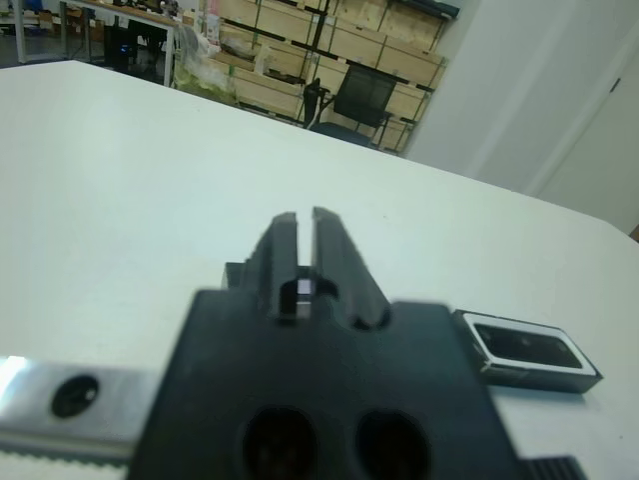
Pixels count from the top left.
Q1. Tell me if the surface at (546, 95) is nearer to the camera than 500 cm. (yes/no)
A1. Yes

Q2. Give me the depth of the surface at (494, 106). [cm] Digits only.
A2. 234.0

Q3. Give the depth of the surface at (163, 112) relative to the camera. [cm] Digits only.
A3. 51.4

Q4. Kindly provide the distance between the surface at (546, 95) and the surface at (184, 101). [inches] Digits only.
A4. 111.6

